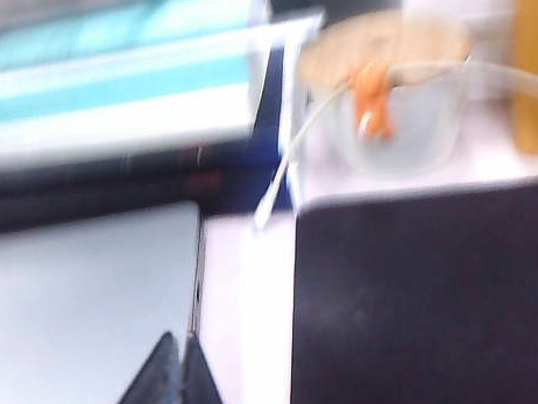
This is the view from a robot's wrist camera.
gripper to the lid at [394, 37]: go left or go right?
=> right
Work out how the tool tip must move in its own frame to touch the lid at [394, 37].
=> 104 mm right, 40 mm down, 256 mm forward
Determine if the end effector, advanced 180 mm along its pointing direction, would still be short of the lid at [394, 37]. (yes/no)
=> yes
